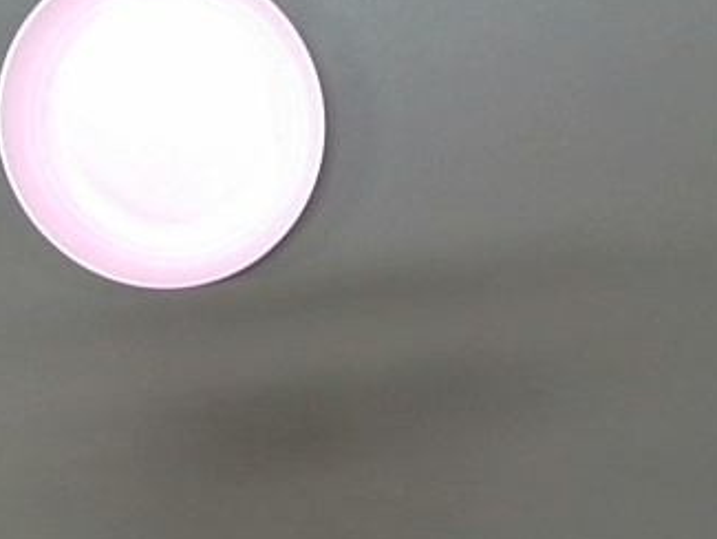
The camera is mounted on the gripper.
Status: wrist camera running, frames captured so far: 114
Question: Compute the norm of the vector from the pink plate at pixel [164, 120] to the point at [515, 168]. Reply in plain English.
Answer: Taking depth into account, the pink plate at pixel [164, 120] and the point at [515, 168] are 8.6 in apart.

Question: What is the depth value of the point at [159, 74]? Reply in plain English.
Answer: The distance from the camera to the point at [159, 74] is 20.1 in.

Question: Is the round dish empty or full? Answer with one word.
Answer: Empty

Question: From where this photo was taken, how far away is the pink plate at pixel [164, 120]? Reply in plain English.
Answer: Looking through the camera, the pink plate at pixel [164, 120] is about 20.3 in away.

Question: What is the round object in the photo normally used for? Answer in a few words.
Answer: Holding or serving food

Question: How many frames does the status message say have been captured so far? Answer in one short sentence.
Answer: The status message says 114 frames have been captured so far.

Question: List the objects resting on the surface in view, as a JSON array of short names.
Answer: ["pink plate"]

